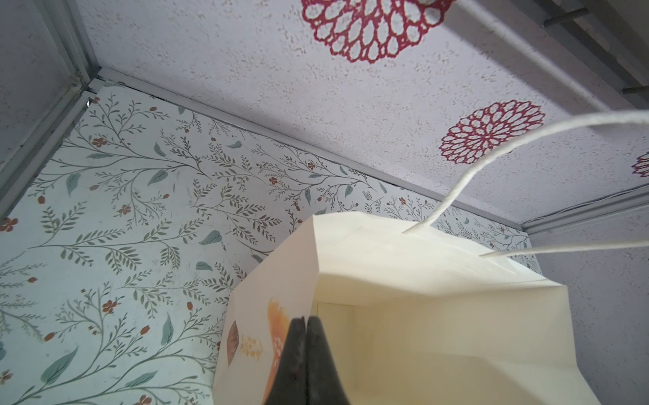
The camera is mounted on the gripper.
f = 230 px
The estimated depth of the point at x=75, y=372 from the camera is 9.2 in.
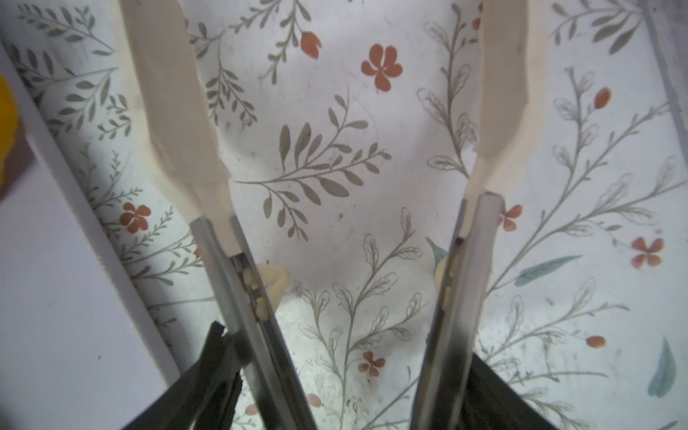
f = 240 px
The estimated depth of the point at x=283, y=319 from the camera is 4.5 in.
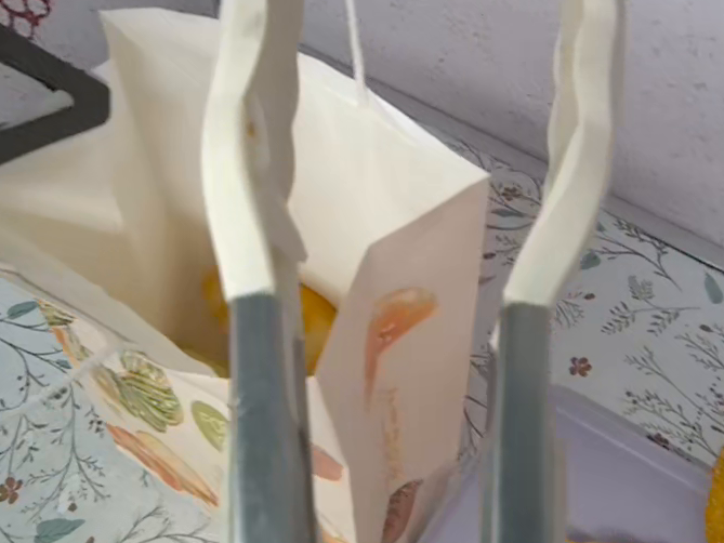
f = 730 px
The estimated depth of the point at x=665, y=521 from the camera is 17.6 in.
